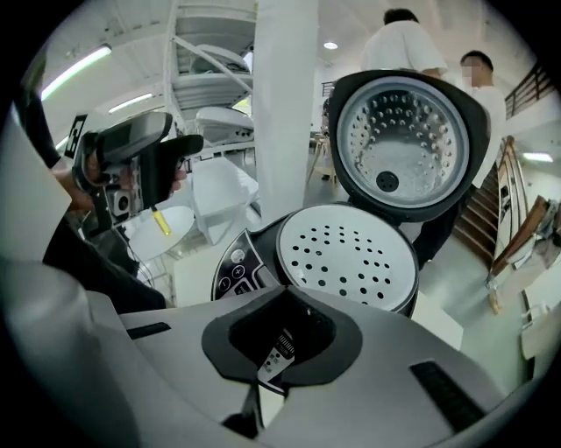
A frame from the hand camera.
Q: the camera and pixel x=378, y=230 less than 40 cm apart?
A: Yes.
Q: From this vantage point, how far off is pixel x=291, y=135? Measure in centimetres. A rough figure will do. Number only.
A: 60
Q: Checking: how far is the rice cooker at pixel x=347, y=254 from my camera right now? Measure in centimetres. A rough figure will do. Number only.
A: 23
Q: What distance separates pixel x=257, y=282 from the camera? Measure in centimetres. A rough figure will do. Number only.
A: 12
